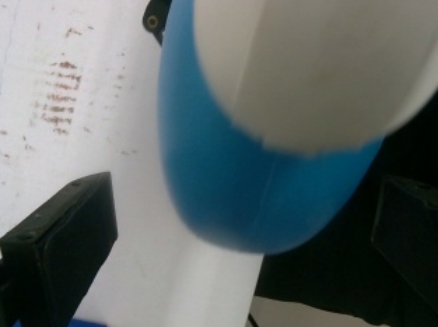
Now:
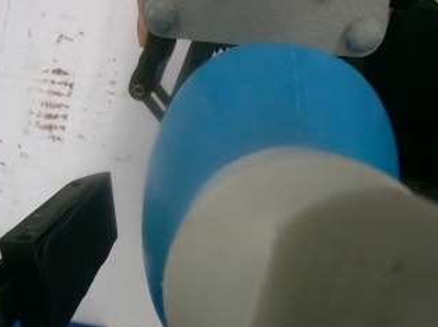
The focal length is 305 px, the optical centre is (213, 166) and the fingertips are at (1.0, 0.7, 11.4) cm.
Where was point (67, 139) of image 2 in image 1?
[73, 132]
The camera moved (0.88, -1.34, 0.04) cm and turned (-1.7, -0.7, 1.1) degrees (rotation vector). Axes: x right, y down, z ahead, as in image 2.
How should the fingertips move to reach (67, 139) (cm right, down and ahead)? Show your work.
Same point in image 1: (73, 132)
Lens distortion: small
Corrected for the turn = (73, 132) rotated by (1.7, 0.7, -1.1) degrees = (76, 126)
Disparity in y = 126 - 139 = -13 px
Pixels from centre = 126 - 166 = -40 px
Depth = (focal length · move down - pixels from centre · move ahead) / disparity = (305 · (-1.34) - (-40) · 0.04) / (-13) = (-408.7 - (-1.6)) / (-13) = -407.1 / (-13) = 31.3 cm
Right of the camera = (x - centre x) · depth / focal length = (67 - 213) · 31.3 / 305 = -15.0 cm
Down from the camera = (y - centre y) · depth / focal length = (139 - 166) · 31.3 / 305 = -2.8 cm
Offset = (right, down, depth) - fingertips = (-15.0, -2.8, 31.3) - (1.0, 0.7, 11.4) = (-16.0, -3.5, 19.9) cm
Would the fingertips close on that exact spot? no
